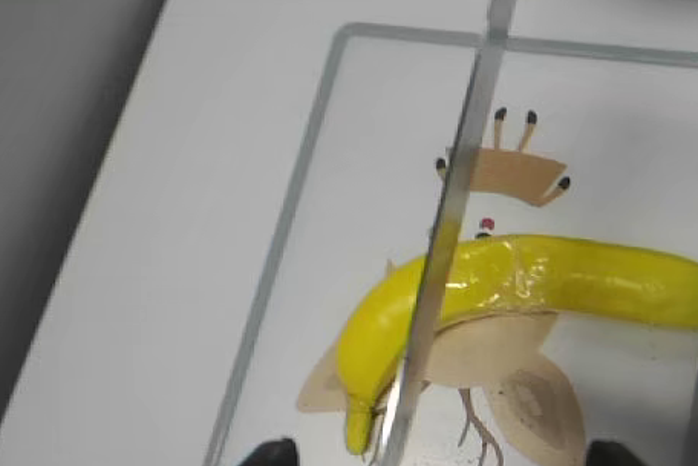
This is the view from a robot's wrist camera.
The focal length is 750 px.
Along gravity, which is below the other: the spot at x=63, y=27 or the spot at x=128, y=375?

The spot at x=128, y=375 is lower.

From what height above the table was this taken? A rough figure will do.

The camera is at 35 centimetres.

